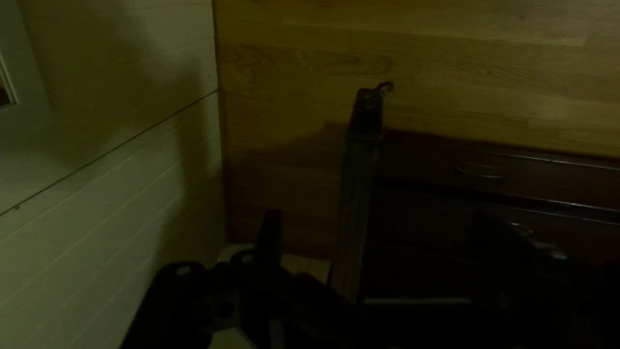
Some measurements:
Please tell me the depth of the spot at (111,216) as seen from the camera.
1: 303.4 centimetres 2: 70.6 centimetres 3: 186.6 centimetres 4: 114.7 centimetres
2

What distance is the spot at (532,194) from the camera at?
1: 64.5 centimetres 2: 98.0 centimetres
1

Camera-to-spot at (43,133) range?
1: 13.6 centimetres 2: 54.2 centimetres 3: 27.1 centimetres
2

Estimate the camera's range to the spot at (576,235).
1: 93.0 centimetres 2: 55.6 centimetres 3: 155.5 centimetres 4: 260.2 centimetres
2

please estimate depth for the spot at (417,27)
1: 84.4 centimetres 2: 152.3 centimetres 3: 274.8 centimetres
1

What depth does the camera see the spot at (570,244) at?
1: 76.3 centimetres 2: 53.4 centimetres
2

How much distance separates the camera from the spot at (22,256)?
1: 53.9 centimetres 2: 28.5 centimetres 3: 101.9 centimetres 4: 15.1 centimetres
1

